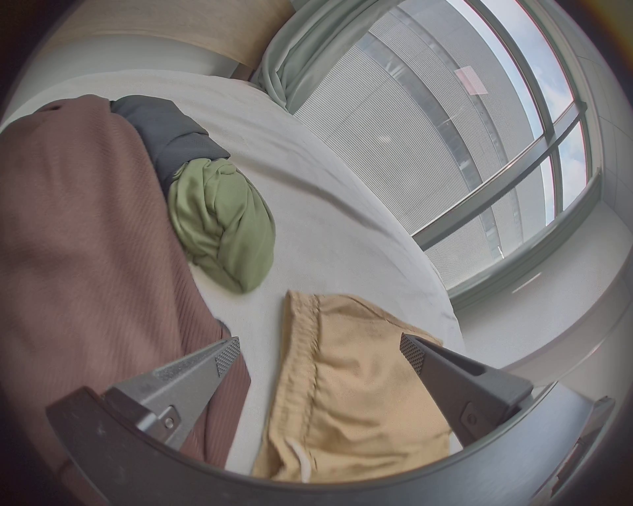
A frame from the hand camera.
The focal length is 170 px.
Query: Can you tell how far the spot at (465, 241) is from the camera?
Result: 113.3 cm.
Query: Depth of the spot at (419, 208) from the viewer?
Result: 113.3 cm.
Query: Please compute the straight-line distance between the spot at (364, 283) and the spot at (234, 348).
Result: 24.3 cm.
